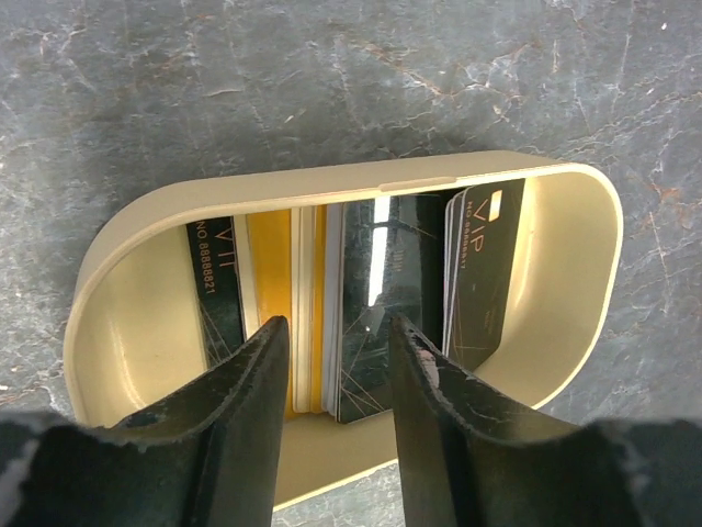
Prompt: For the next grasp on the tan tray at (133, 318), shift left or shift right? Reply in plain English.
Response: With the gripper as reference, the tan tray at (133, 318) sits to the left.

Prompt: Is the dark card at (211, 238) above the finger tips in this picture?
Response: Yes.

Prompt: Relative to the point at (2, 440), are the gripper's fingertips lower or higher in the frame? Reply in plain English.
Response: In the frame, the gripper's fingertips appear higher than the point at (2, 440).

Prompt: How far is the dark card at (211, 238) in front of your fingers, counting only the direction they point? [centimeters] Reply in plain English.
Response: The approach depth from the fingertips to the dark card at (211, 238) is about 2.0 centimeters.

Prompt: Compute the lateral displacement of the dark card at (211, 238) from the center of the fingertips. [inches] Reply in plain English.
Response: Compared with the fingertips, the dark card at (211, 238) sits off to the side by 1.5 inches left.

